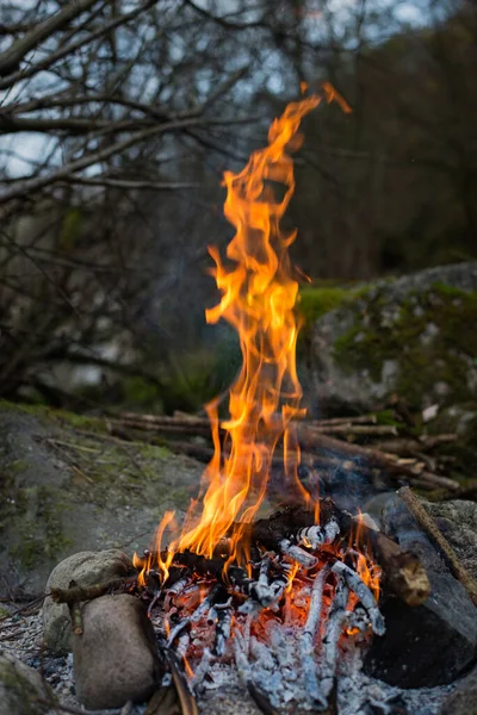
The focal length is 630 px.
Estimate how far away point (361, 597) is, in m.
2.494
